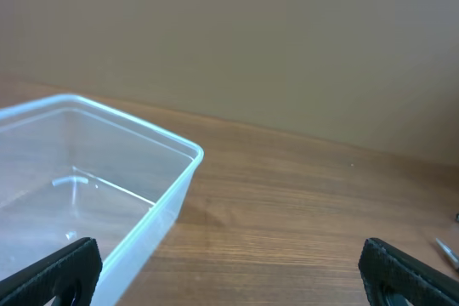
Looking down the gripper's axis, the fingertips are behind the container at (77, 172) by 235 millimeters.
The side of the gripper that the container is on is the left.
